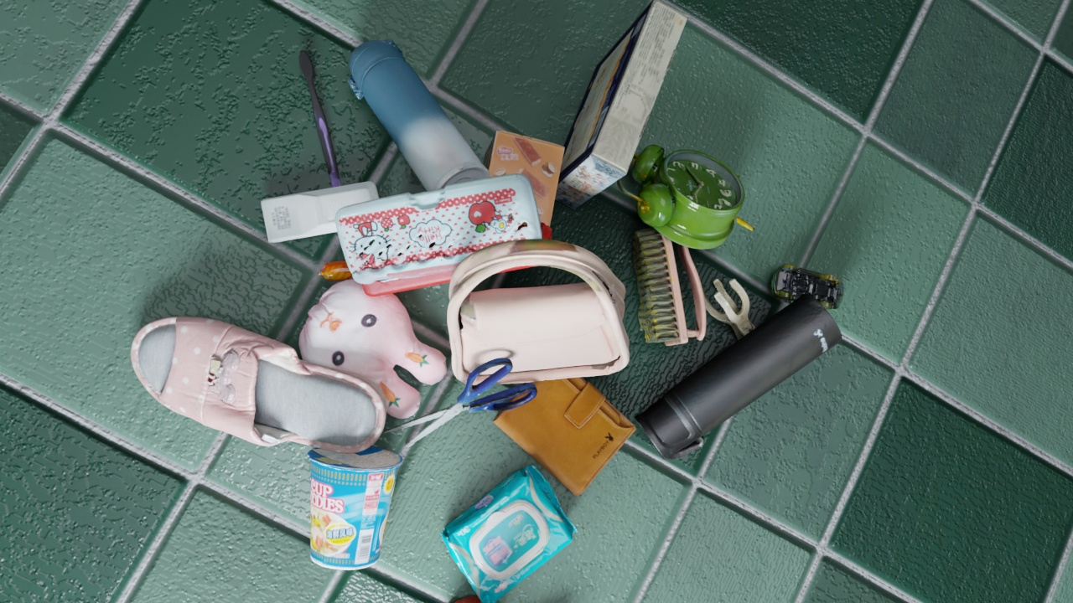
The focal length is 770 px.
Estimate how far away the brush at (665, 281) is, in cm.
89.6
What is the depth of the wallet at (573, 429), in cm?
87.8
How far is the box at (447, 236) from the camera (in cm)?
77.7
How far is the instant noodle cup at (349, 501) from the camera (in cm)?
79.9
